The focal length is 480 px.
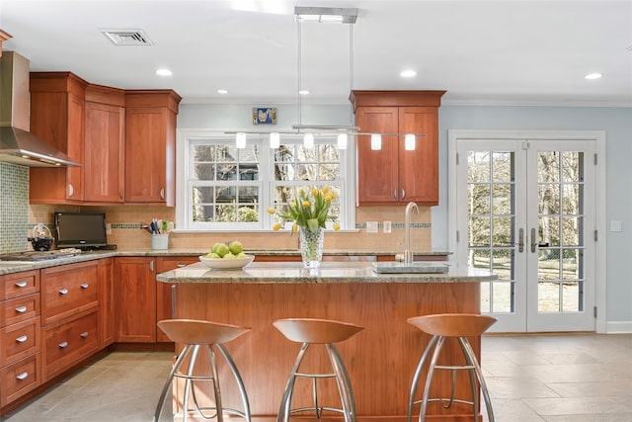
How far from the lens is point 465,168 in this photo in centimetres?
522

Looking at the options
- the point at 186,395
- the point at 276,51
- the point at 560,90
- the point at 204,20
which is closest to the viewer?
the point at 186,395

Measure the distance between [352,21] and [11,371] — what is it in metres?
3.07

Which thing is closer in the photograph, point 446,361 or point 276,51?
point 446,361

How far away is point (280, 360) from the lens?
2768 millimetres

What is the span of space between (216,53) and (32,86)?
1.81 meters

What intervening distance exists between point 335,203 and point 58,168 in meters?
2.71

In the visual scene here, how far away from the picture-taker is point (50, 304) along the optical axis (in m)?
3.48

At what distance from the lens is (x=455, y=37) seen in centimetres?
342

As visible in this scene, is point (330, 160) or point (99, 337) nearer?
point (99, 337)

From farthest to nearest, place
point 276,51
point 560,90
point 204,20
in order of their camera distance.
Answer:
1. point 560,90
2. point 276,51
3. point 204,20

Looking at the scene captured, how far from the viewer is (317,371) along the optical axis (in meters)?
2.77

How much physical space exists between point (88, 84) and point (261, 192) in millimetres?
1973

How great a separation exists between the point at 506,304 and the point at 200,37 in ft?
13.4

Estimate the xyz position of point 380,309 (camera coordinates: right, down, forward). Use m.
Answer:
(0.37, 0.56, 2.77)

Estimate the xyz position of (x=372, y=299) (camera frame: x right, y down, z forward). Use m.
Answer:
(0.32, 0.51, 2.77)

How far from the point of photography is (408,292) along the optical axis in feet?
9.08

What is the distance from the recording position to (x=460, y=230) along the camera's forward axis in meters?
5.21

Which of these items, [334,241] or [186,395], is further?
[334,241]

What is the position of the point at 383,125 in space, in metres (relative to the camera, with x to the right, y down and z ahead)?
(0.68, -0.86, 4.86)

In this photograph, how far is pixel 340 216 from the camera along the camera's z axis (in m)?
5.26

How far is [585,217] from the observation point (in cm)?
529

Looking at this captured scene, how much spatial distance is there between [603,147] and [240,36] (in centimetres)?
418
